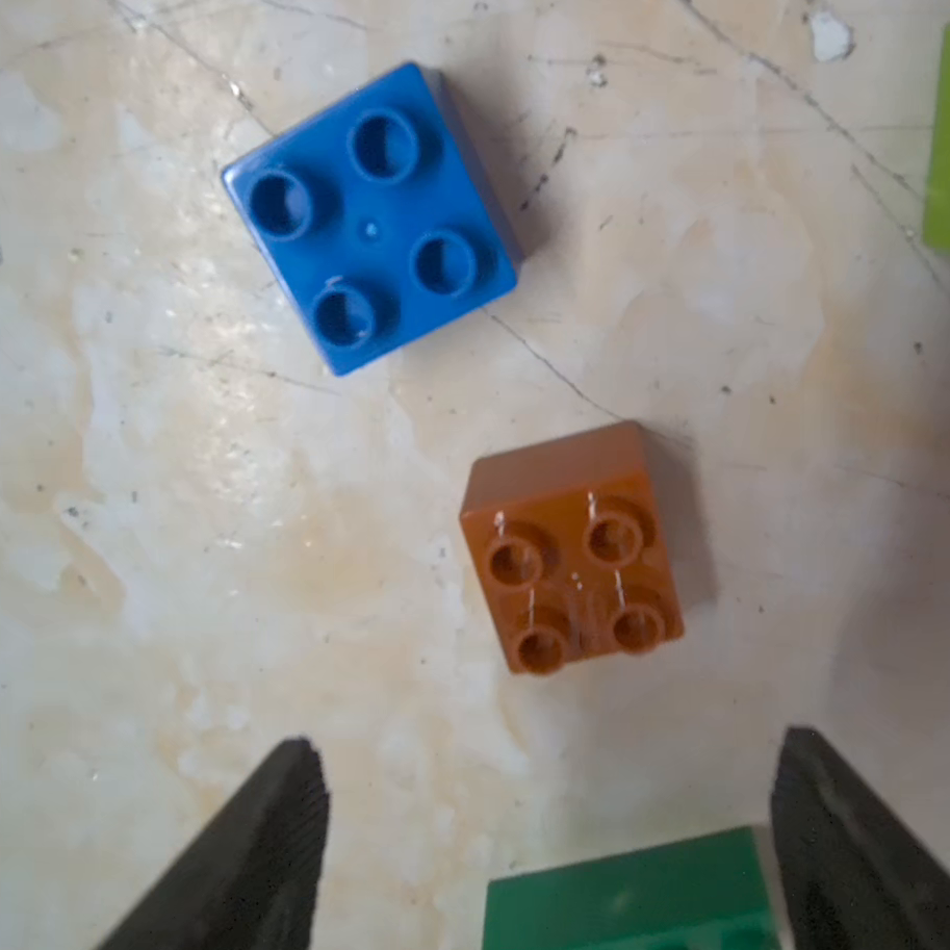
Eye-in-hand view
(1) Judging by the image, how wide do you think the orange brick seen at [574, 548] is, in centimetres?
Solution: Approximately 3 cm.
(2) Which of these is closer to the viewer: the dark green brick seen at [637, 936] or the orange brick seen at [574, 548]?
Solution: The orange brick is closer.
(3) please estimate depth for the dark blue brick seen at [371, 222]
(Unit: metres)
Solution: Close to 0.10 m.
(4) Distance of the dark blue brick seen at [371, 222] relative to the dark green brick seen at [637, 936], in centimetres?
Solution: It's about 14 cm.
